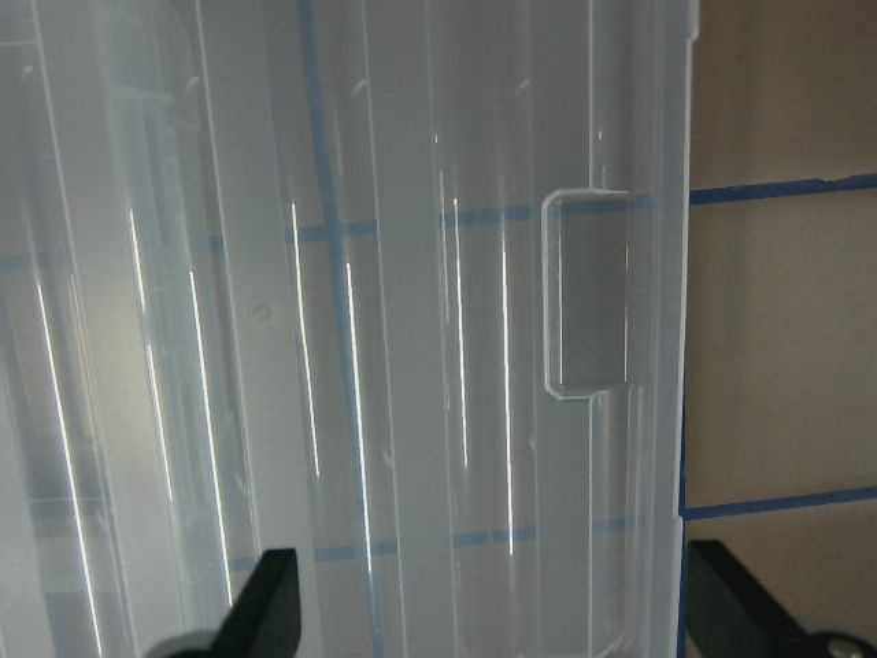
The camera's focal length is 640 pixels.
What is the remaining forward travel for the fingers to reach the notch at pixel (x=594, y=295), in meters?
0.296

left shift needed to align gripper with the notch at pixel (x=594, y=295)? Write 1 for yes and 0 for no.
0

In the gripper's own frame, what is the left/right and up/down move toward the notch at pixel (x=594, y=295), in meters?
0.093 to the right / 0.053 up

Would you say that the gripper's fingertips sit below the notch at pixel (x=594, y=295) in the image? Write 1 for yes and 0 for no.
1

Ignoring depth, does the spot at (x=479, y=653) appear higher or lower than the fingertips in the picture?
lower

